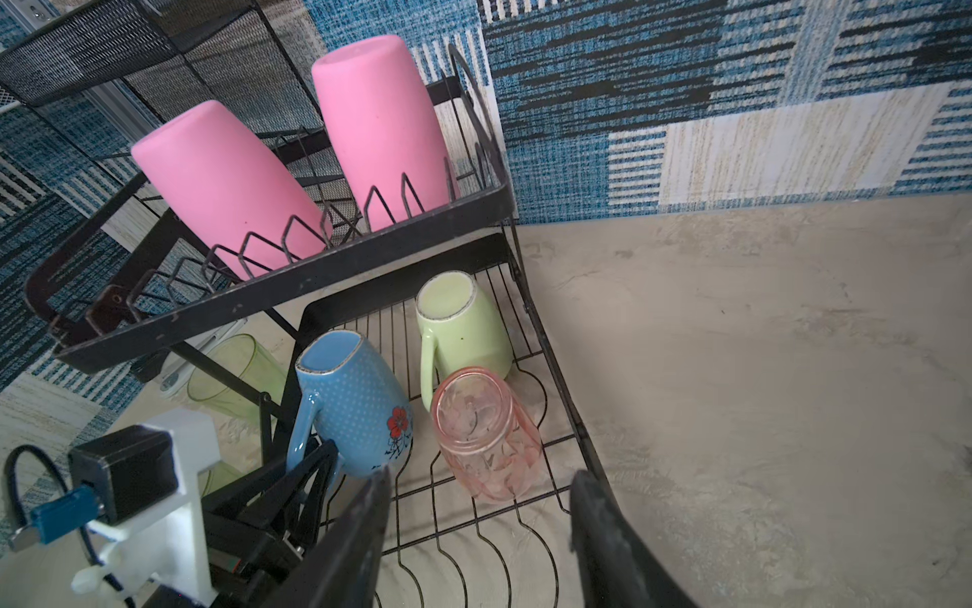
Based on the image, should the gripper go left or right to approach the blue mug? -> left
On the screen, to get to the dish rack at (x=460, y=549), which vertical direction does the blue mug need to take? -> down
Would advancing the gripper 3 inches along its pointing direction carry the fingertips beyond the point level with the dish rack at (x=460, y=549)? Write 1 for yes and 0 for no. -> 0
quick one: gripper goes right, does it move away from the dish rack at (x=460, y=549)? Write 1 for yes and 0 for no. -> 1
